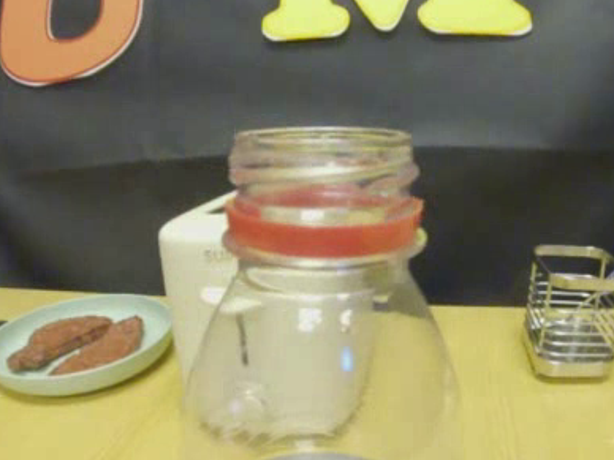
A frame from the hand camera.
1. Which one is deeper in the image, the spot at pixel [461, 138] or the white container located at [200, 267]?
spot at pixel [461, 138]
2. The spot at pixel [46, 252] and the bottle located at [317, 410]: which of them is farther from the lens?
spot at pixel [46, 252]
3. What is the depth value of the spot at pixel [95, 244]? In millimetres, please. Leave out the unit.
741
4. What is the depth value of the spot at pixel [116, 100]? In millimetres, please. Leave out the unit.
704
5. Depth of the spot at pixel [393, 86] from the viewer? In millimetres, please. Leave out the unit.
609
